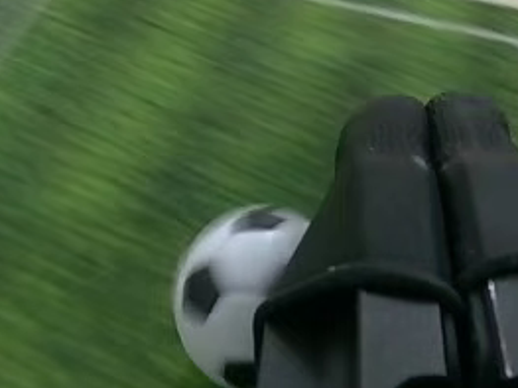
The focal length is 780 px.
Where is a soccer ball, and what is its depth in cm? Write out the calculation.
Pixel: (233, 292)
Edge pixels: (199, 365), (257, 206)
Size in the image = sqrt((257 - 199)^2 + (365 - 206)^2) = 169 px
Actual size ≈ 2.4 cm
Distance = focal length * actual size / size in the image = 780 * 2.4 / 169 = 11.1 cm
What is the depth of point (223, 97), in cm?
14.7
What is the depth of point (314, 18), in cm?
16.7
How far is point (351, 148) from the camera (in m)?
0.08
